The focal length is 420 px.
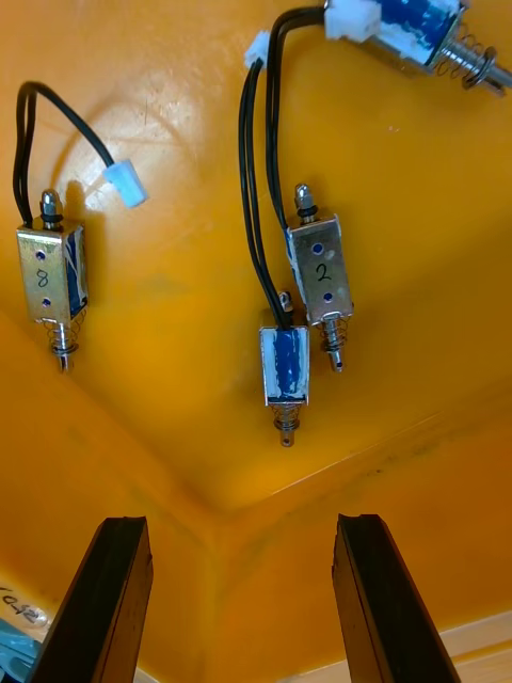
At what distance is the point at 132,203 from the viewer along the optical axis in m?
0.081

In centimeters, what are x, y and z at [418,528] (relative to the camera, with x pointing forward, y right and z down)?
(13.1, 5.4, 6.2)

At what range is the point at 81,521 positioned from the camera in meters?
0.133

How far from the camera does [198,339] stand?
0.147m

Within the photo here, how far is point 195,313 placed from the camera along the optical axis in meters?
0.143

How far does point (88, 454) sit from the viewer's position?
14.8 centimetres

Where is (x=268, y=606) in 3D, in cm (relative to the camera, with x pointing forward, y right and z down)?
(14.3, 0.8, 9.5)

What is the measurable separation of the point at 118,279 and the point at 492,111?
4.68 inches

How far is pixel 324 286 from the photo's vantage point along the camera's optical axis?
0.399 feet

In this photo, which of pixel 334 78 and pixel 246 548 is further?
pixel 246 548

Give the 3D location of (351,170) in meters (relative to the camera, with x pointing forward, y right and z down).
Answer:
(0.120, 0.030, -0.046)

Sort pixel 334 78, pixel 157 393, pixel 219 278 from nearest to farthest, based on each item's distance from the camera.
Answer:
1. pixel 334 78
2. pixel 219 278
3. pixel 157 393

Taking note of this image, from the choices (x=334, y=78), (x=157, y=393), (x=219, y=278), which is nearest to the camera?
(x=334, y=78)

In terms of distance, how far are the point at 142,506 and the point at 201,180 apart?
0.383 feet

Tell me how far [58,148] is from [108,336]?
0.062 metres

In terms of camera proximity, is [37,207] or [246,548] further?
[246,548]

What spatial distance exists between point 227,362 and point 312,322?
0.038m

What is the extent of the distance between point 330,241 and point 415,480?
0.292 feet

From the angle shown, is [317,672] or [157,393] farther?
[157,393]

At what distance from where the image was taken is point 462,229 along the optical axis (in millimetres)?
126

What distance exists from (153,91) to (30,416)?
0.107 meters

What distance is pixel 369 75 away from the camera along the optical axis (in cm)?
10.9

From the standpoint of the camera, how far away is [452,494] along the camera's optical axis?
132 mm
